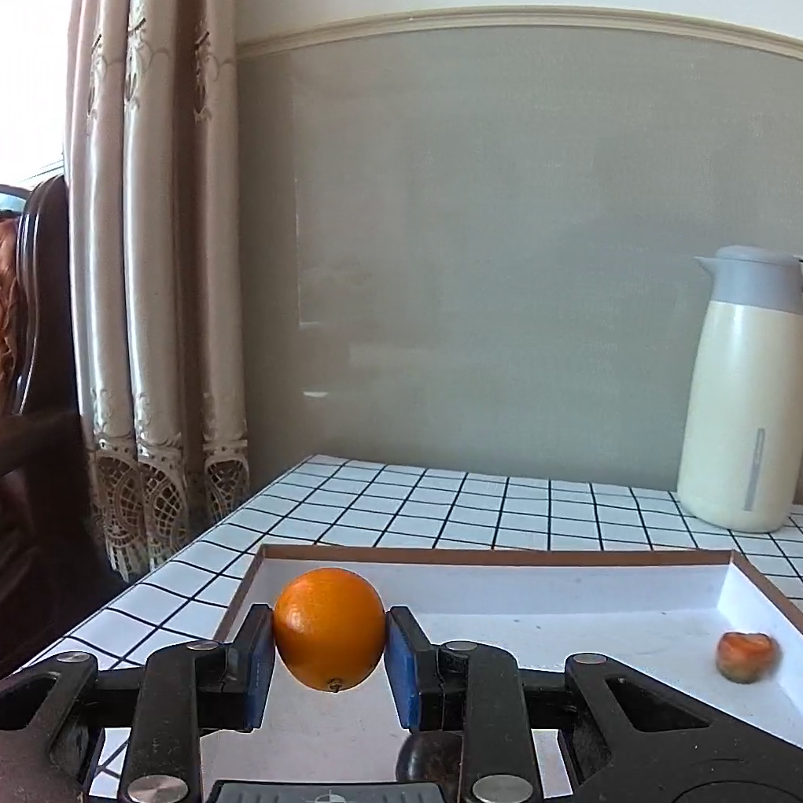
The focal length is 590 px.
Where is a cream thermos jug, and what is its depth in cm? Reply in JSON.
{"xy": [748, 392], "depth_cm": 43.9}
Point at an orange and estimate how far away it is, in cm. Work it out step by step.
Position in the image: (329, 615)
Edges: (329, 568), (329, 690)
Apparent span = 690 - 568 = 122 px
True span ≈ 3.1 cm
Depth = focal length * true span / apparent span = 590 * 3.1 / 122 = 15.0 cm
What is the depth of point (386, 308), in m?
0.676
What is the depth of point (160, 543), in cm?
68.8
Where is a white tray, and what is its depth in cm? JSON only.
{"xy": [656, 611], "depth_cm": 35.6}
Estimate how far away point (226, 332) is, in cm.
67.2
